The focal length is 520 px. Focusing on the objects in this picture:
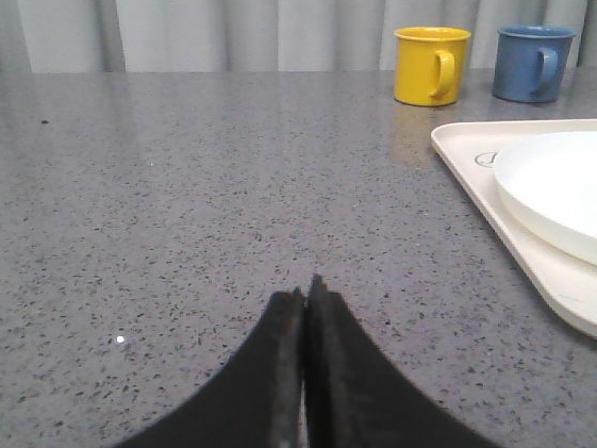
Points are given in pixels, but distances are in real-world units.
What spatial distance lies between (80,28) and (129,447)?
702mm

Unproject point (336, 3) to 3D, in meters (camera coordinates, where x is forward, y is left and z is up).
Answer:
(0.660, -0.049, 0.280)

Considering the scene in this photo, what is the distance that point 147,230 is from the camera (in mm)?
306

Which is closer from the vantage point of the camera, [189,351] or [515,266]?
[189,351]

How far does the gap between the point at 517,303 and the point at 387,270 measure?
6.2cm

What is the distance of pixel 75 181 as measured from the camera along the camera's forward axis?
1.214ft

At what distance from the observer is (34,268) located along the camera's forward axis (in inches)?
10.73

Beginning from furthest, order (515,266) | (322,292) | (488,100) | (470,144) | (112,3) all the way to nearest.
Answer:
(112,3) → (488,100) → (470,144) → (515,266) → (322,292)

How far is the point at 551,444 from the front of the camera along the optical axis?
17.3 cm

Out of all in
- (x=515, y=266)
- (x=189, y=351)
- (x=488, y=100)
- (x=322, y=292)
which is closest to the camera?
(x=322, y=292)

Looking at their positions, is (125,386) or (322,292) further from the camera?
(125,386)

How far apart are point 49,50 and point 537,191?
1.979 ft

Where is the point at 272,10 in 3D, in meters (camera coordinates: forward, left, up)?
(0.662, 0.032, 0.273)

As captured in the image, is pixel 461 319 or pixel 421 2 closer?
pixel 461 319

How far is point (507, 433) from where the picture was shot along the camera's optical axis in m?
0.177

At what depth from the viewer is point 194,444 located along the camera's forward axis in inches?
2.47

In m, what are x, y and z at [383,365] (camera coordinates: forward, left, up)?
(0.086, -0.014, -0.023)

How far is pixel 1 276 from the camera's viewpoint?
26.7 centimetres

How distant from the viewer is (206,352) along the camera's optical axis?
0.214 m

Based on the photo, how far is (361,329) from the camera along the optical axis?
10.0 cm

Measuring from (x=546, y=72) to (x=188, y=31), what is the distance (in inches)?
16.56

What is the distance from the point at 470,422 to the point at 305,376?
100mm

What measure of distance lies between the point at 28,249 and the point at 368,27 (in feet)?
1.768
